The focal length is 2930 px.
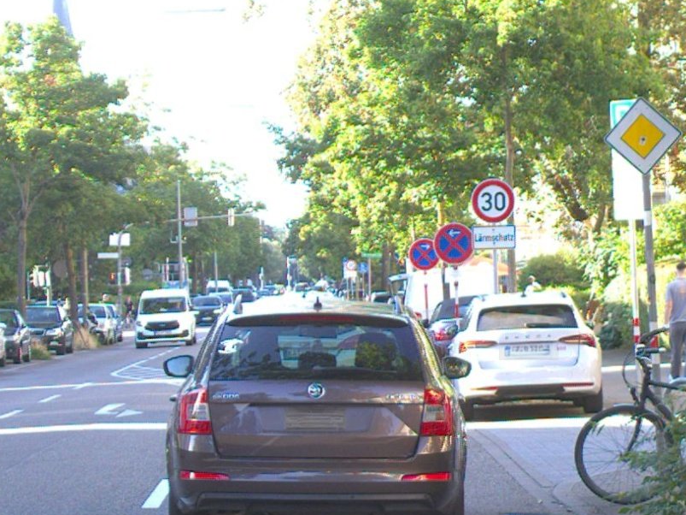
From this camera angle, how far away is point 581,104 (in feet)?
127

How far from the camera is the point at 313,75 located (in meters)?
63.1

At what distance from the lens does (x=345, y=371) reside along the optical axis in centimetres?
1590

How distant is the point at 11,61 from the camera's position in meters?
78.0

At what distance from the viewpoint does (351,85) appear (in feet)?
201

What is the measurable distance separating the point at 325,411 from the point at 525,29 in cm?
2230

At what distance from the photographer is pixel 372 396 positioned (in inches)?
628

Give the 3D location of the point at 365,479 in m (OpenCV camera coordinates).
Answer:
(0.12, 1.19, 15.82)

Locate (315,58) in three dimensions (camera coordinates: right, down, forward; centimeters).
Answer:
(-59, -425, 6318)

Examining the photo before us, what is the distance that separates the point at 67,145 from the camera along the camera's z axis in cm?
7755

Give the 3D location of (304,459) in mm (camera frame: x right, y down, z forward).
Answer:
(-211, 1091, 15895)

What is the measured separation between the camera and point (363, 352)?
635 inches

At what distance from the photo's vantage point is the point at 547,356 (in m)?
33.9
